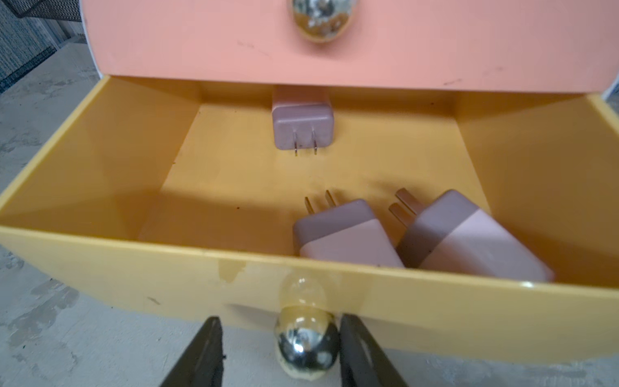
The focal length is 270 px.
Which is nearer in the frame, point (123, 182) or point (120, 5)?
point (120, 5)

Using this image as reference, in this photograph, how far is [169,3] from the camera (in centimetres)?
9.6

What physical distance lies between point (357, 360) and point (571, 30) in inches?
4.71

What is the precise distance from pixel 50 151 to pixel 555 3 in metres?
0.194

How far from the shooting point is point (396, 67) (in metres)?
0.108

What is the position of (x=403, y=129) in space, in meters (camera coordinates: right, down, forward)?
(0.066, -0.043, 0.202)

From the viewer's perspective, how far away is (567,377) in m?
0.222

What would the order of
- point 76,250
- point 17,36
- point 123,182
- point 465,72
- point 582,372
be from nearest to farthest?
point 76,250 → point 465,72 → point 123,182 → point 582,372 → point 17,36

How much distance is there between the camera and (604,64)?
10.5 centimetres

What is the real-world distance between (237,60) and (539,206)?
0.150m

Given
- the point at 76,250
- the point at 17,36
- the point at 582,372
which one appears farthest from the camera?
the point at 17,36

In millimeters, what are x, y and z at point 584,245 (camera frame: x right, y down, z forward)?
(104, 18, 118)

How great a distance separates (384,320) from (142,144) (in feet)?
0.513

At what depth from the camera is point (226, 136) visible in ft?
0.655

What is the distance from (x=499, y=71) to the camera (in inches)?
4.25

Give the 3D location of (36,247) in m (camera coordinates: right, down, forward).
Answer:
(-0.102, 0.019, 0.093)

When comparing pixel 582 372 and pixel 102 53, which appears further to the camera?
pixel 582 372

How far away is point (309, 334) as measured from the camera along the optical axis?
3.45 inches

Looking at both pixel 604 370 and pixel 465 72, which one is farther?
pixel 604 370

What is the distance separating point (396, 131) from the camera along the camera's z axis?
201 millimetres

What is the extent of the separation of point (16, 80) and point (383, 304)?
0.729 metres

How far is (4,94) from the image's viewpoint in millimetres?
394
